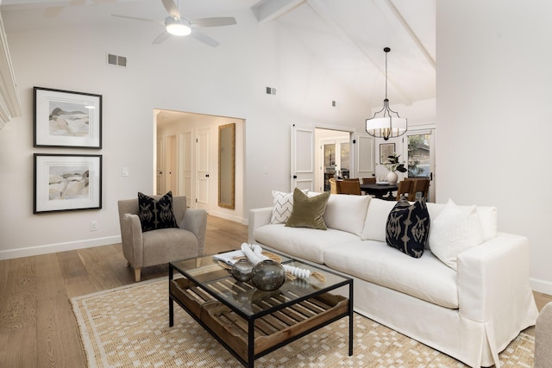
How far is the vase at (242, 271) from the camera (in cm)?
191.0
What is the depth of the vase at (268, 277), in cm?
177.4
